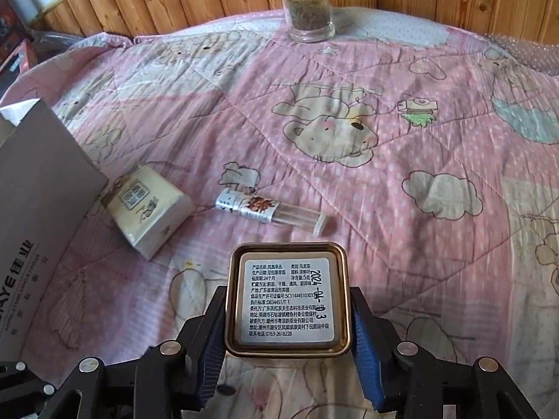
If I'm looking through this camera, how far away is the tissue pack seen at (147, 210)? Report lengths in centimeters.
19.4 centimeters
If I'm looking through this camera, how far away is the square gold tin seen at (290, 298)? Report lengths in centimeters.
10.5 centimeters
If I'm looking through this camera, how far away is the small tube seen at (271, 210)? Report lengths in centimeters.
19.6 centimeters
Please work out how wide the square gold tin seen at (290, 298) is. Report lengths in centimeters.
4.7 centimeters
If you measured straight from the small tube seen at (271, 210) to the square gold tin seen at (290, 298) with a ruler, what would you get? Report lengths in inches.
3.9 inches
